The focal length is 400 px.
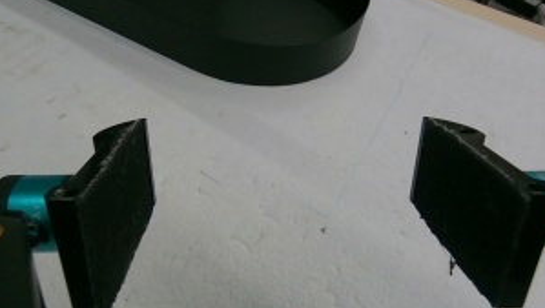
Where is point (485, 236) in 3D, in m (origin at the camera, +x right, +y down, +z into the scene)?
(0.045, 0.017, 0.085)

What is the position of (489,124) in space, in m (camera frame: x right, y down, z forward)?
(0.134, -0.018, 0.252)

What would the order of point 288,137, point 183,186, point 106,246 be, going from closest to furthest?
1. point 106,246
2. point 183,186
3. point 288,137

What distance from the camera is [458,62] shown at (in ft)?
0.962

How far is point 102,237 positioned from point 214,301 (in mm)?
88

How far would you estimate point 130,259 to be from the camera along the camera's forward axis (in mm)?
92

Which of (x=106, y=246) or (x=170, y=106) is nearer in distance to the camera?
(x=106, y=246)

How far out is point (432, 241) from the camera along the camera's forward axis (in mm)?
189

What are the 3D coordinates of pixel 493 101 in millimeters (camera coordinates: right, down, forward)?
(145, -35, 269)

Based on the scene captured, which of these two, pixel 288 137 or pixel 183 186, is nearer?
pixel 183 186

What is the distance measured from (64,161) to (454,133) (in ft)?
0.565

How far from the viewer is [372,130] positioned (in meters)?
0.234

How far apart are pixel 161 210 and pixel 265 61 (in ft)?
0.350

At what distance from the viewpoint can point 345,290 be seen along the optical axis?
0.167 metres

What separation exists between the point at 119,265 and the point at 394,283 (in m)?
0.126

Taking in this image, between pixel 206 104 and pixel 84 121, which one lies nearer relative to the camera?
pixel 84 121

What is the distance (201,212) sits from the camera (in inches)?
7.16

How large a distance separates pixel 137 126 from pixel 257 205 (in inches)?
3.84

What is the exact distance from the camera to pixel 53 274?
0.500ft

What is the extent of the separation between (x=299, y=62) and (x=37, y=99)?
0.495ft

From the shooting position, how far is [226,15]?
295 millimetres

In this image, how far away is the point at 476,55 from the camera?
302mm

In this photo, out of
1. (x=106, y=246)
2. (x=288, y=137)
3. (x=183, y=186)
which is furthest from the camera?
(x=288, y=137)
